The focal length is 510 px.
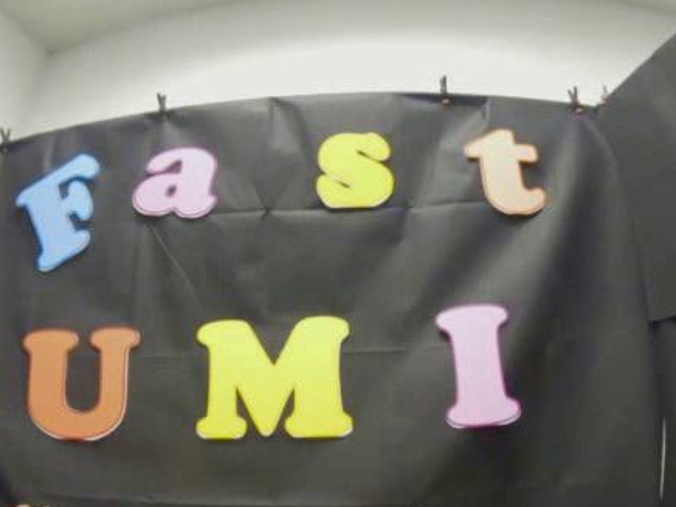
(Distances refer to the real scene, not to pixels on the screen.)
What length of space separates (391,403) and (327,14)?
1930mm

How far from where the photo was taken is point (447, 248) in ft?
3.726

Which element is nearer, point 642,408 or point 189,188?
point 642,408

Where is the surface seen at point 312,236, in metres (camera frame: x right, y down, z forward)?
(-0.060, -0.047, 1.182)

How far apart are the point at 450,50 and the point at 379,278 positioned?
51.08 inches

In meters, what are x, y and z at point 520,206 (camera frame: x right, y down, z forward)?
(0.448, -0.148, 1.176)

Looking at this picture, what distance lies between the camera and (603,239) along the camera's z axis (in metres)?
1.104

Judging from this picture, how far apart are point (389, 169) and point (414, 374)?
1.895 feet

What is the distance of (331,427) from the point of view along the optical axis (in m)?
0.987

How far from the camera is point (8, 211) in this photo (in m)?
1.193

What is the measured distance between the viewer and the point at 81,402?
995 mm

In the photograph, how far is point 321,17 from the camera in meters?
2.021

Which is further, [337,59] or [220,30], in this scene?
[220,30]

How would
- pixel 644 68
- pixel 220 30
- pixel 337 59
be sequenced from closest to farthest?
pixel 644 68 < pixel 337 59 < pixel 220 30

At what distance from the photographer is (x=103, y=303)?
1110 millimetres

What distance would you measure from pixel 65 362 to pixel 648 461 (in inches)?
55.22

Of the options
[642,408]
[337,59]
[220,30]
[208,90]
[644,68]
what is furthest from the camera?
[220,30]

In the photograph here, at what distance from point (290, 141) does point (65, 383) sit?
2.908ft

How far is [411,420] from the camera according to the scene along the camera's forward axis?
0.976 meters

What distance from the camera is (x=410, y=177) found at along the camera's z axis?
124.0cm

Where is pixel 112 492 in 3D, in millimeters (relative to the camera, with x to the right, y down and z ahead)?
(-506, 578, 895)

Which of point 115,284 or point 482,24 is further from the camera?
point 482,24

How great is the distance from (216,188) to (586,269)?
93.1cm
